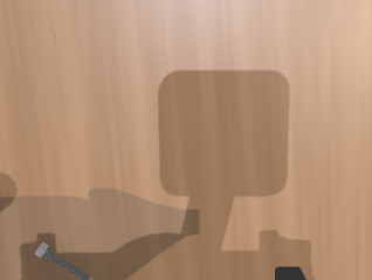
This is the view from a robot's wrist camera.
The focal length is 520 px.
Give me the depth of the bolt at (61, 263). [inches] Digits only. 8.7
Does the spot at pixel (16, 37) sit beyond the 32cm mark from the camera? no
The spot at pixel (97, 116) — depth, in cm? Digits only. 21.2
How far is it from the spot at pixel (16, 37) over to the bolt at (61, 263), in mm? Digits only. 96
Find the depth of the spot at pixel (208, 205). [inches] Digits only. 8.6
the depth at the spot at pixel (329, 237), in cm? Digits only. 21.8
